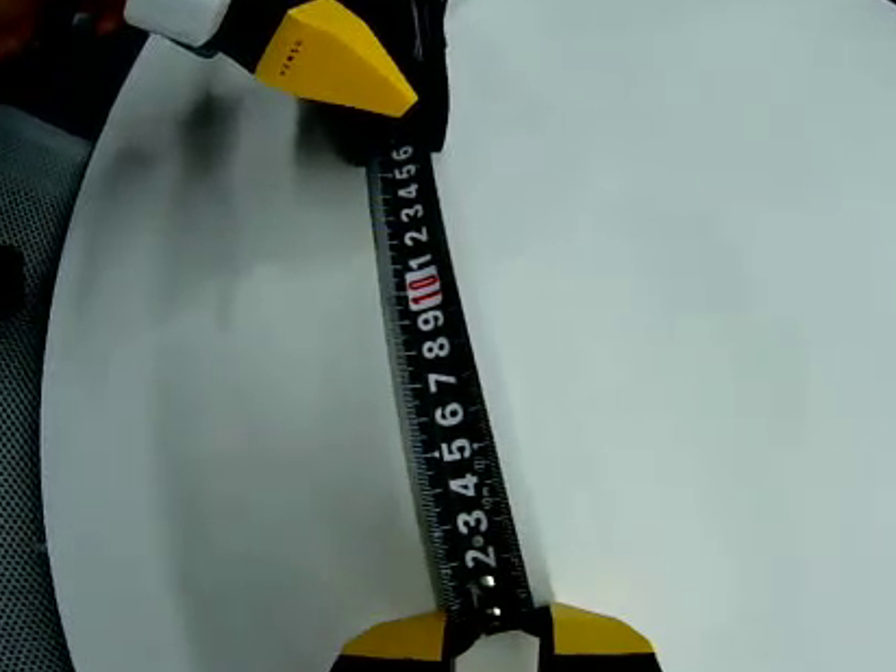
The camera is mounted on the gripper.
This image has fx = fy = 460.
What's the camera's distance to the tape measure at x=451, y=446? No need to be exact. ~12 centimeters
Does the tape measure at x=451, y=446 have a width larger than 1.1 centimeters? Return a boolean. True
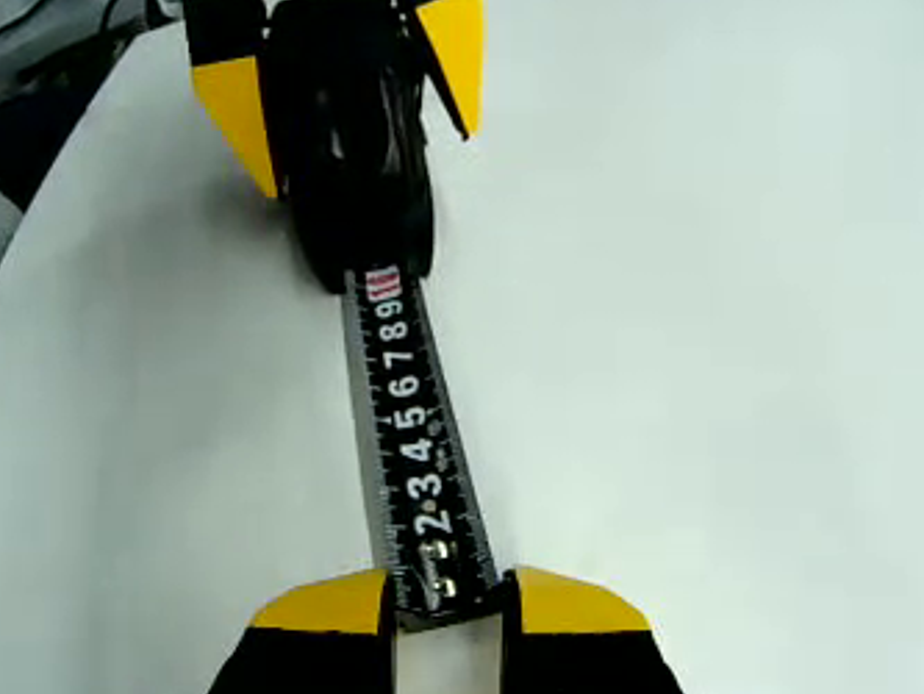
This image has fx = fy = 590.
What's the camera's distance to the tape measure at x=428, y=531? No need to be exact. ~13 centimeters
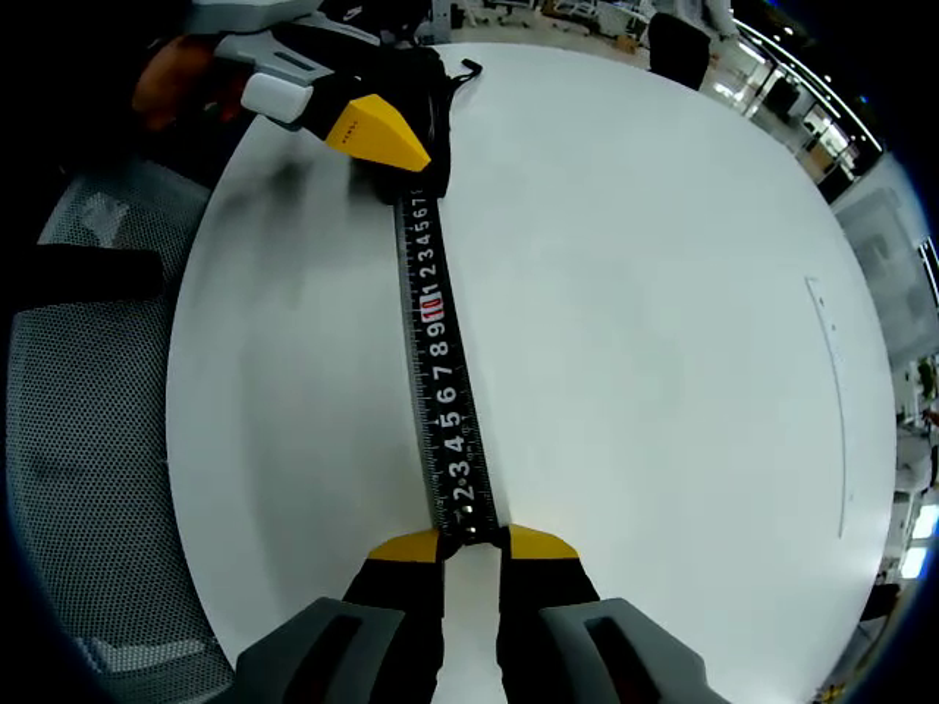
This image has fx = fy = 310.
What's the camera's distance to the tape measure at x=442, y=392? No need to be exact. ~12 centimeters
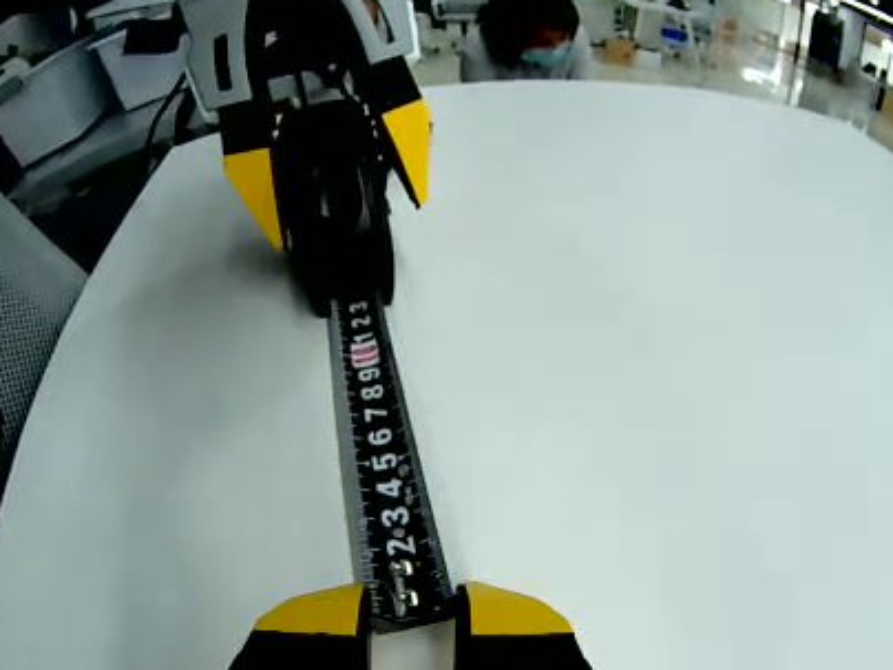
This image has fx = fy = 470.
What's the camera's distance to the tape measure at x=401, y=567? No need to be exact. ~13 centimeters
